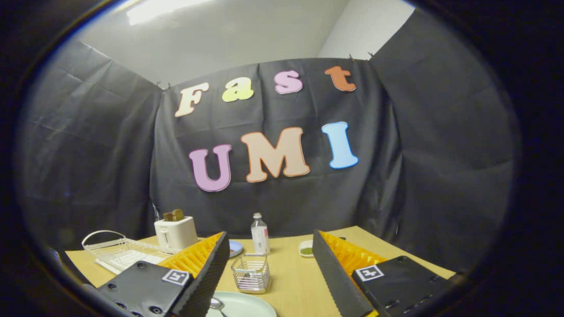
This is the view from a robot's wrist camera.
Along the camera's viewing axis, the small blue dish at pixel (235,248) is 0.56 m out.
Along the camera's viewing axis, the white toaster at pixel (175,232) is 0.49 m out.
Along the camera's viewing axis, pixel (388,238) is 0.70 m out.
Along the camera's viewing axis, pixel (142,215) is 0.77 m out.
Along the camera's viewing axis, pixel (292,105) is 0.99 m out.
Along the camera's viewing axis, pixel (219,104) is 1.05 m out.
